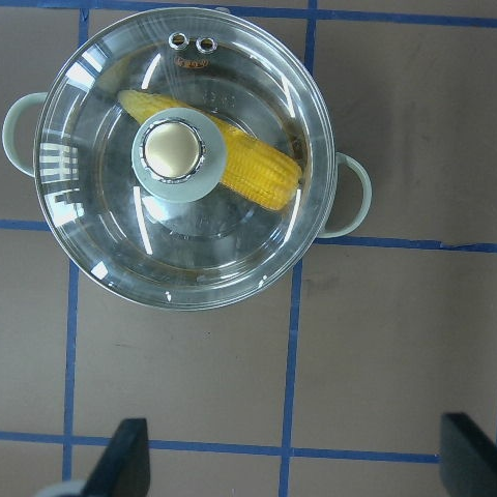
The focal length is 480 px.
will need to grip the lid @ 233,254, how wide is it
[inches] Around 9.7in, I'd say.
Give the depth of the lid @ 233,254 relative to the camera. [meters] Looks like 0.441m.
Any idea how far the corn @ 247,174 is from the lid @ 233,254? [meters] Straight line: 0.075m.
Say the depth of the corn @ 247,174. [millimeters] Estimated at 420mm.
